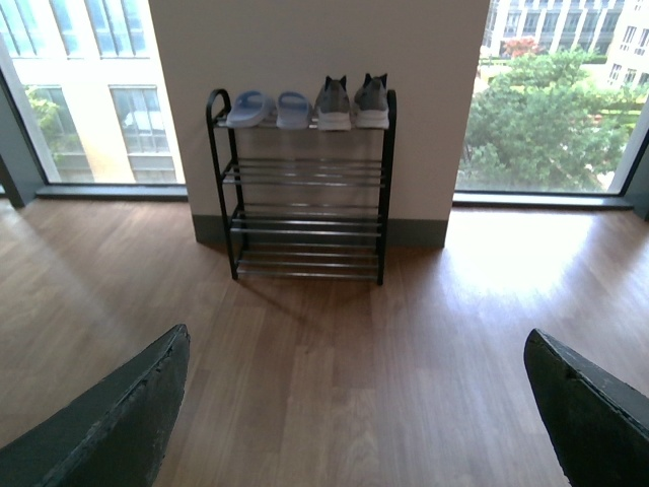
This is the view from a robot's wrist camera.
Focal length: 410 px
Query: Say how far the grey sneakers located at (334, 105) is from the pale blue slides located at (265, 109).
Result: 7.9 in.
